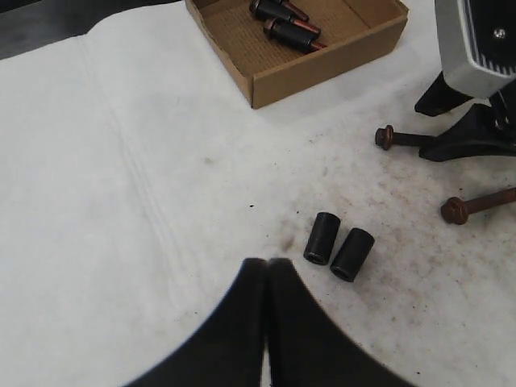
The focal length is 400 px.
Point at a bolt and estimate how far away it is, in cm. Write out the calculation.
Position in the image: (385, 137)
Edges: (375, 134), (421, 146)
Apparent span = sqrt((421 - 375)^2 + (146 - 134)^2) = 48 px
Real span: about 3.7 cm
Depth = focal length * real span / apparent span = 400 * 3.7 / 48 = 30.8 cm
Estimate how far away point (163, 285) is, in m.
0.274
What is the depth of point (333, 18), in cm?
40.3
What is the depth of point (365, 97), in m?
0.355
